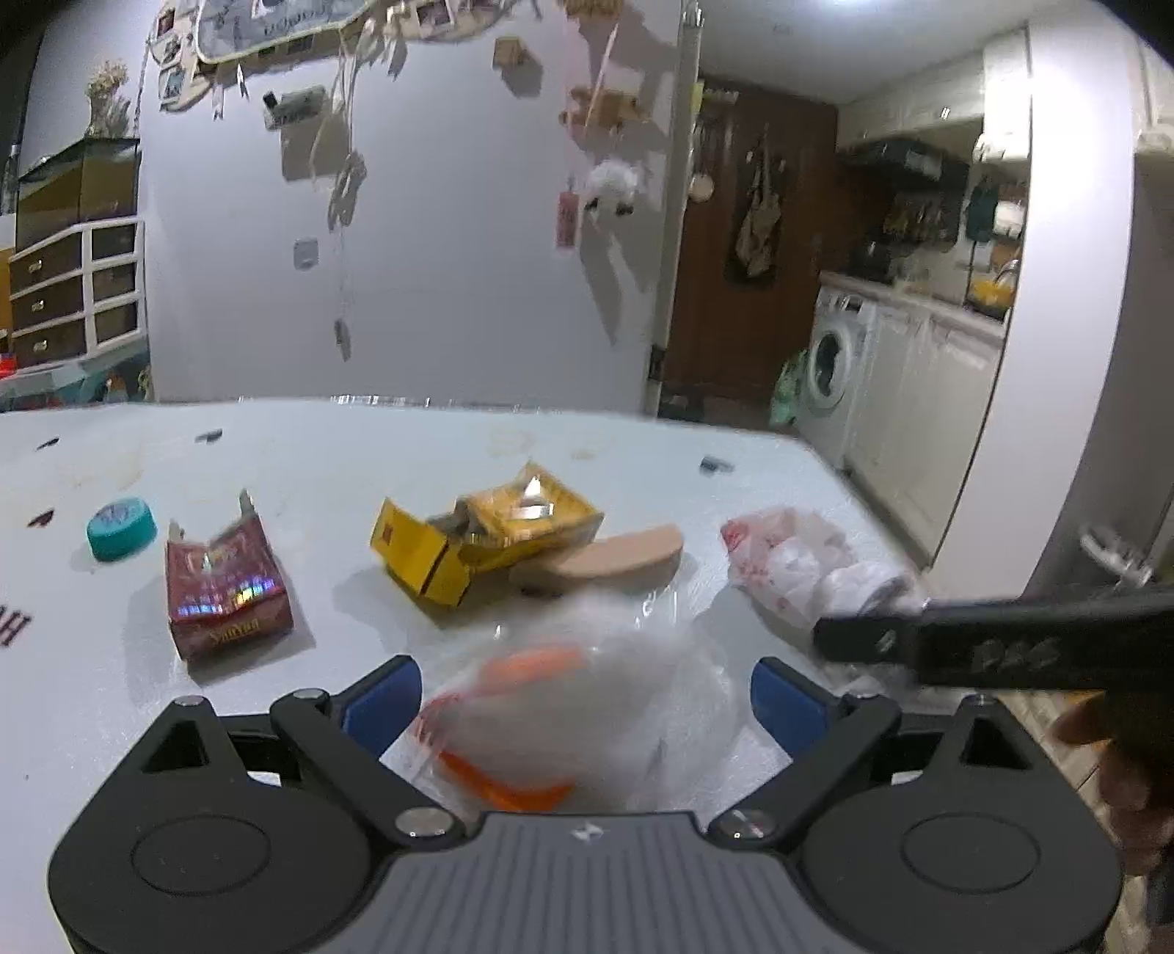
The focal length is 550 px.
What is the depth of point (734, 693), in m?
0.21
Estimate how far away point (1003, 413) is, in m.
1.21
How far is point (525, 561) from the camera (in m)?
0.25
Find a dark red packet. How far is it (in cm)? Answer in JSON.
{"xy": [226, 588], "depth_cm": 19.7}
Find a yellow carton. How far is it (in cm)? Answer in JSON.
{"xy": [495, 528], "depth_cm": 23.8}
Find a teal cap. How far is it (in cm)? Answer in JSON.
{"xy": [119, 528], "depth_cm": 23.7}
